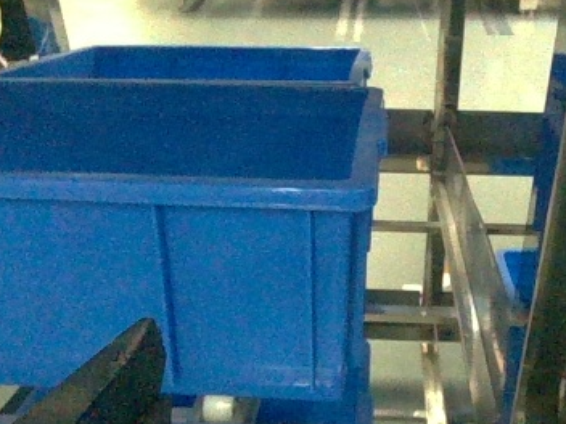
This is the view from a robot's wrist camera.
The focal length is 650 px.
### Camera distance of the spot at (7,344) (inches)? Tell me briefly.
About 20.3 in from the camera.

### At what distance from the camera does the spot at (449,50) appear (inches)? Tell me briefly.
39.2 in from the camera.

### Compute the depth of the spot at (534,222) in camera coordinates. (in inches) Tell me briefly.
Depth: 14.1 in.

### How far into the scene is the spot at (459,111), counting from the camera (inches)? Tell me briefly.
It's 42.9 in away.

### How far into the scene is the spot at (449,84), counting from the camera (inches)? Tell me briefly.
Close to 40.7 in.

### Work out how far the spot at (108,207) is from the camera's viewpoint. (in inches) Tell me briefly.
17.1 in or so.

